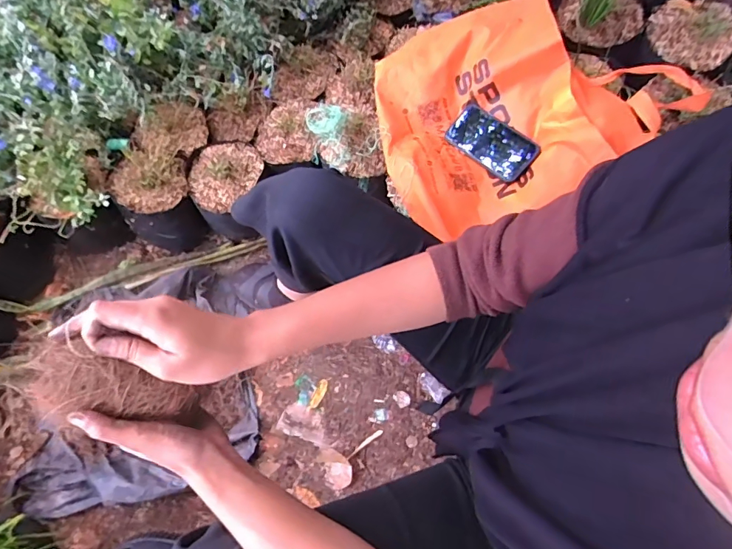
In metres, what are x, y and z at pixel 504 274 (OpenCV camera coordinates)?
(0.112, 0.000, 0.363)

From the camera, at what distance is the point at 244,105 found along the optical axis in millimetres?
876

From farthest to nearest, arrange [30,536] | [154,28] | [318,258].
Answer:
[154,28] → [30,536] → [318,258]

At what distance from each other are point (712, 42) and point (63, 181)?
113.1cm

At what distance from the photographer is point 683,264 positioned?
221 mm

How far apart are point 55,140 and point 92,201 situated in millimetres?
132

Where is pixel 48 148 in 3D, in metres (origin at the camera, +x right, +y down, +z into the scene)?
(-0.526, -0.208, 0.740)

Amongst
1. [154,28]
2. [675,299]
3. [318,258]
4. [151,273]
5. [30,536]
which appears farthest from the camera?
[151,273]

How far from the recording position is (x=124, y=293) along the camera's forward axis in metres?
0.886

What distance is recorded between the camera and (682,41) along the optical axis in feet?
2.518

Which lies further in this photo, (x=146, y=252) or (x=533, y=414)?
(x=146, y=252)

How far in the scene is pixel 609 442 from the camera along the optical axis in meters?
0.238

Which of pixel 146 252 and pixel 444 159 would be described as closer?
pixel 444 159

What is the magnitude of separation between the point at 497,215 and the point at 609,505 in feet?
1.738

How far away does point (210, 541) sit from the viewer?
39.9 cm

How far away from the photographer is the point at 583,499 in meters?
0.251

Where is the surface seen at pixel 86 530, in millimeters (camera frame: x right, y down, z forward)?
(-471, 430, 763)

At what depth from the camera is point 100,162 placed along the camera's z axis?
82.8 cm

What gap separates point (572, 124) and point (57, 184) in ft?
2.774

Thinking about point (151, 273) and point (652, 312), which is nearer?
point (652, 312)

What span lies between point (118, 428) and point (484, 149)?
25.34 inches

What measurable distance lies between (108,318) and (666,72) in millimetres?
859

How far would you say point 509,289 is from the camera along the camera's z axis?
0.367m
